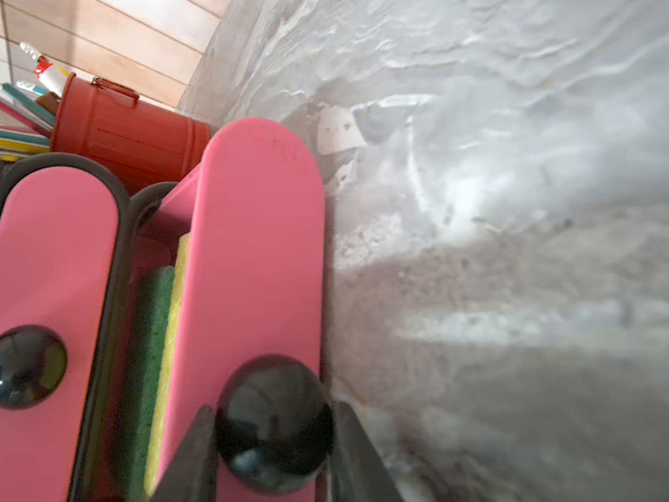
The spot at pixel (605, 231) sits 7.6 centimetres from the camera.
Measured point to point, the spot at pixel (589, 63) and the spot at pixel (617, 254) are 3.7 centimetres apart.
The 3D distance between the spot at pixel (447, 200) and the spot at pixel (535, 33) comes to 4.1 centimetres.
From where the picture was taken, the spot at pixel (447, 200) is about 10.3 centimetres away.
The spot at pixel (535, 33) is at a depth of 9.0 centimetres.
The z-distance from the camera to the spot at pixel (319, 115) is 16.3 centimetres.
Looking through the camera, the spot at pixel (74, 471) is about 14.9 centimetres away.
